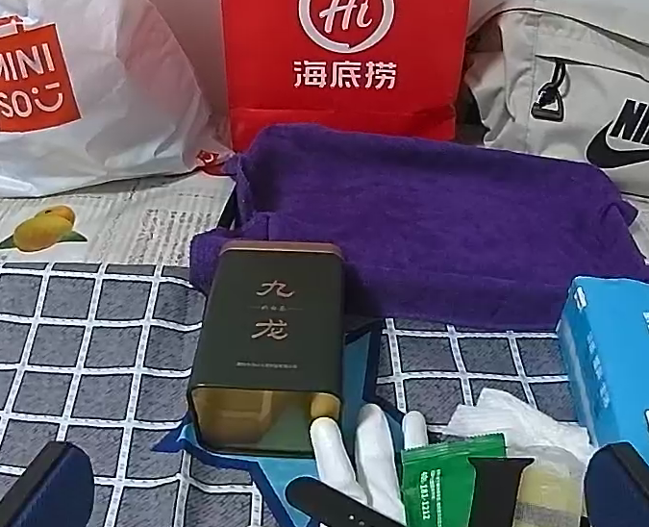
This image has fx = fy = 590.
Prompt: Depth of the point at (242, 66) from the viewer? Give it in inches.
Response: Around 21.2in

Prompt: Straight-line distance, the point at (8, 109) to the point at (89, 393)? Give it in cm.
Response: Around 26.8cm

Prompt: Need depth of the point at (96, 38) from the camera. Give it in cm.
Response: Around 42.0cm

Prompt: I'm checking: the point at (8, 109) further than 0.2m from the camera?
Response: Yep

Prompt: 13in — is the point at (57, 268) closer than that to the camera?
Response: Nope

